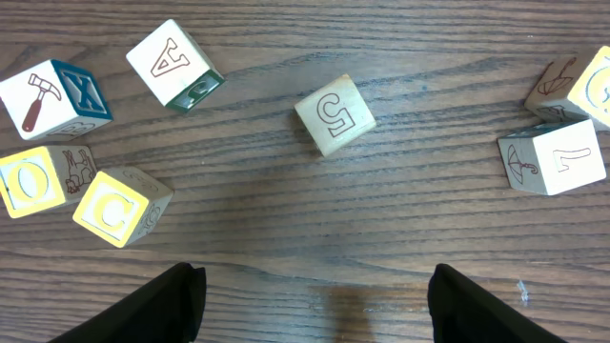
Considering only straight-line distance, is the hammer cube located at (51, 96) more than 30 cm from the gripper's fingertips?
No.

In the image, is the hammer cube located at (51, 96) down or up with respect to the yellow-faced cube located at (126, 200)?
Up.

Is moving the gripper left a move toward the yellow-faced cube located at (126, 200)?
Yes.

